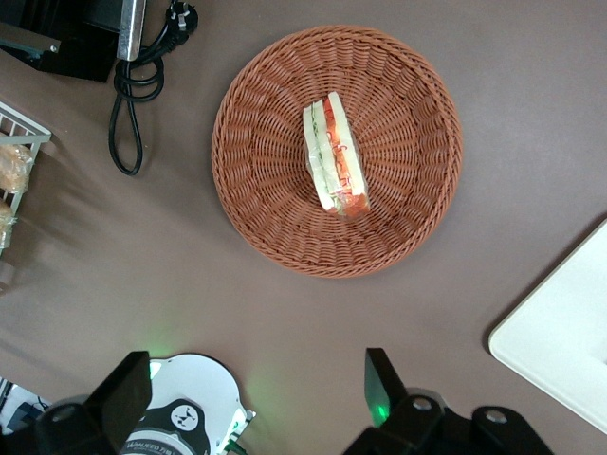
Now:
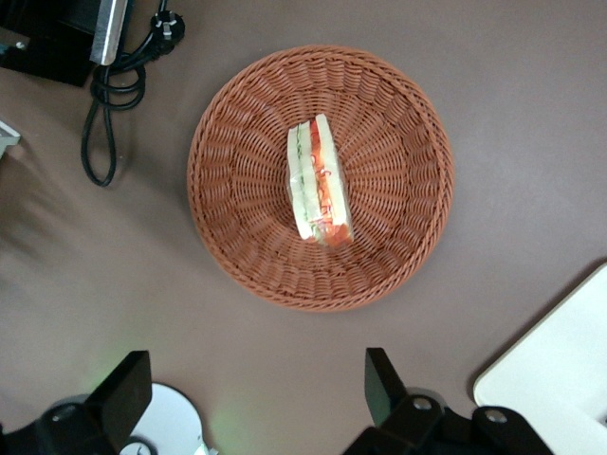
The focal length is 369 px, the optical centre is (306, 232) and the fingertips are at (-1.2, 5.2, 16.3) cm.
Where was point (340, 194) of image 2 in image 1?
[356, 167]
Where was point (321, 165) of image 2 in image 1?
[337, 140]
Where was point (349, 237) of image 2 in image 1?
[366, 206]
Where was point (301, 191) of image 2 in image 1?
[320, 166]
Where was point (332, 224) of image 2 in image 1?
[351, 194]
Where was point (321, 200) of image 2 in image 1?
[339, 173]
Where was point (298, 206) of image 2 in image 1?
[318, 180]
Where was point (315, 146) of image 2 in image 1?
[330, 123]
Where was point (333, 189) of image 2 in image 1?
[350, 162]
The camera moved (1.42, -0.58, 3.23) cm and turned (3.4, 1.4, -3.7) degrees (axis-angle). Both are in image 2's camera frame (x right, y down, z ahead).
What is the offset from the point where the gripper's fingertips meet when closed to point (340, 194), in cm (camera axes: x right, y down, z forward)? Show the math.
Same point in image 1: (356, 167)
Lens distortion: small, but the shift is too small to rely on once the turn is undone
Depth ≈ 34.9 cm
Right of the camera = (x − centre x) × depth ÷ focal length = (340 − 306) × 34.9 ÷ 369 = 3.2 cm
Down from the camera = (y − centre y) × depth ÷ focal length = (194 − 232) × 34.9 ÷ 369 = -3.6 cm
Offset = (right, down, depth) − fingertips = (3.2, -3.6, 34.9) − (-1.2, 5.2, 16.3) = (4.4, -8.8, 18.6) cm
Would closing now pinch that exact spot? no
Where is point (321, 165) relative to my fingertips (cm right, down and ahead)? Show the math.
Same point in image 1: (337, 140)
Lens distortion: small
Corrected for the turn = (337, 140) rotated by (-3.4, -1.4, 3.7) degrees = (333, 165)
Parallax in x = 333 − 321 = 12 px
Pixels from centre = 333 − 306 = 27 px
Depth = (focal length × move right − pixels from centre × move ahead) ÷ parallax = (369 × 1.42 − 27 × 3.23) ÷ 12 = (523.98 − 87.21) ÷ 12 = 436.77 ÷ 12 = 36.4 cm
Right of the camera = (x − centre x) × depth ÷ focal length = (321 − 306) × 36.4 ÷ 369 = 1.5 cm
Down from the camera = (y − centre y) × depth ÷ focal length = (165 − 232) × 36.4 ÷ 369 = -6.6 cm
Offset = (right, down, depth) − fingertips = (1.5, -6.6, 36.4) − (-1.2, 5.2, 16.3) = (2.7, -11.8, 20.1) cm
Would closing now pinch that exact spot? no
